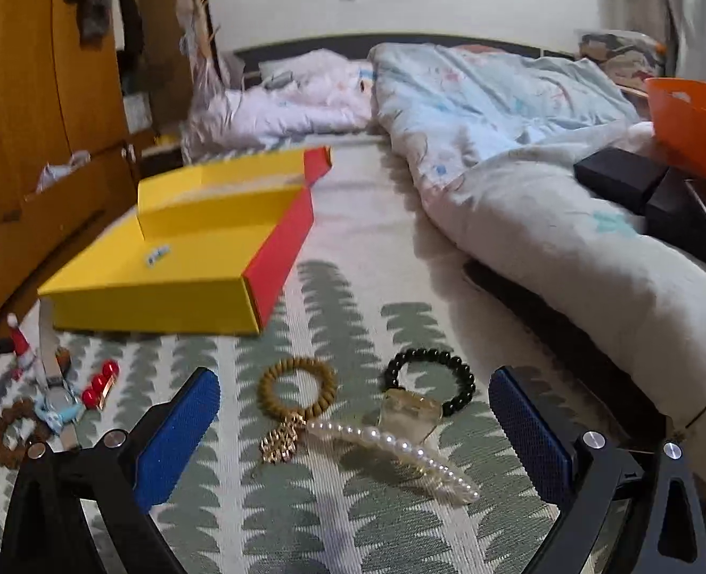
(1) farther from camera: the pearl clip at 393,449 or the spot at 465,339?
Solution: The spot at 465,339, it's more distant.
(2) distance camera the spot at 515,467
Use millimeters.
Solution: Close to 164mm.
(3) From the camera's point of view, is the spot at 376,88 or the spot at 165,156 farther away?
Solution: The spot at 165,156 is deeper.
(4) Along the viewing direction, how far away is the spot at 219,49, in millimeters?
Solution: 1169mm or so.
(5) Estimate the real-world distance between the pearl clip at 393,449 and the spot at 219,49. Use millimeters.
Solution: They're about 1701mm apart.
(6) Depth to the spot at 604,292, please. Use millimeters.
Solution: Roughly 170mm from the viewpoint.
(7) depth from camera for the spot at 311,517
Use millimeters.
Solution: 154mm, roughly.
